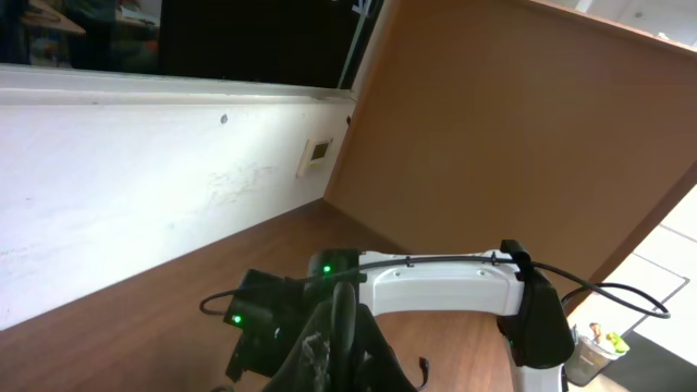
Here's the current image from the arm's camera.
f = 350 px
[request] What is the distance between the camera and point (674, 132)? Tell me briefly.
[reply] Point (674, 132) sits 801 mm from the camera.
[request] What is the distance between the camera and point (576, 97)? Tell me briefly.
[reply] Point (576, 97) sits 875 mm from the camera.
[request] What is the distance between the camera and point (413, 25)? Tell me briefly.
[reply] Point (413, 25) sits 1037 mm from the camera.
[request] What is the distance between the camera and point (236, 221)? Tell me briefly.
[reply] Point (236, 221) sits 923 mm from the camera.
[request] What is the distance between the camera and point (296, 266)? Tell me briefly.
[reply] Point (296, 266) sits 920 mm from the camera.
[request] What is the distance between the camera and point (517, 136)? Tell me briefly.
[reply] Point (517, 136) sits 963 mm from the camera.
